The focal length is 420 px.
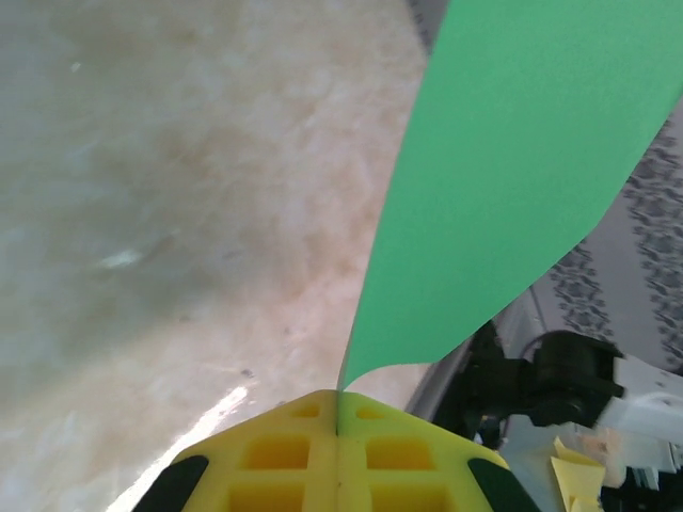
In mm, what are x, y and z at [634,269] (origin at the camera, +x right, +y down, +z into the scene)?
(472, 15, 654)

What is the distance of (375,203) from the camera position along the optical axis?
16.64 inches

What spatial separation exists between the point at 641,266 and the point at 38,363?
0.765 meters

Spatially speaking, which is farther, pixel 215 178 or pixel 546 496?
pixel 546 496

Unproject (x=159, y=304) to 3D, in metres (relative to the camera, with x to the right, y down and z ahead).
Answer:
(-0.101, 0.026, 0.241)

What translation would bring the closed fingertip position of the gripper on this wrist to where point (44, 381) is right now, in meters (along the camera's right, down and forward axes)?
(-0.136, 0.023, 0.100)

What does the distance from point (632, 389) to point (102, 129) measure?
477 millimetres

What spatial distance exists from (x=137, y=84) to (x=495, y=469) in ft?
0.900

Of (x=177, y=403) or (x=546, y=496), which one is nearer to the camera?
(x=177, y=403)

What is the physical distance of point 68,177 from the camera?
0.215 metres

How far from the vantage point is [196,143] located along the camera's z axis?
0.277 m

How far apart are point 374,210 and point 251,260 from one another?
165mm

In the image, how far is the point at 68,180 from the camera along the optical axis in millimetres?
215

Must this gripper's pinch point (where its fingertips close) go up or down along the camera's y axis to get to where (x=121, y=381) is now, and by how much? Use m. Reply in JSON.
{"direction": "down", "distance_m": 0.030}

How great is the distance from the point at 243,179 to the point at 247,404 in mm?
155

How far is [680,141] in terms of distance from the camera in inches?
21.81

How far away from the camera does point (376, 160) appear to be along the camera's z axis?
1.428 feet

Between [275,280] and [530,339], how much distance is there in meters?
0.555

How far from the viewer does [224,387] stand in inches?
10.38

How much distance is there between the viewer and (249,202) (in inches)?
11.89

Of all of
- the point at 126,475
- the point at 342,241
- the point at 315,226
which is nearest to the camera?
the point at 126,475

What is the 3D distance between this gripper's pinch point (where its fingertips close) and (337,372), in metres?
0.257

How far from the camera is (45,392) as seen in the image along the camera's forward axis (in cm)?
19.3

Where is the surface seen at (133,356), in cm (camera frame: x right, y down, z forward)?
(-10.9, 5.3, 22.6)

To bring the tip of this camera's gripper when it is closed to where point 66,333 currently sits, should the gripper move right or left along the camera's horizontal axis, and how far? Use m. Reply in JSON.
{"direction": "left", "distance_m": 0.132}

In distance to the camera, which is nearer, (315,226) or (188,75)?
(188,75)

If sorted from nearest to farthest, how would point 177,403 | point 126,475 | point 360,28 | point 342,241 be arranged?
1. point 126,475
2. point 177,403
3. point 342,241
4. point 360,28
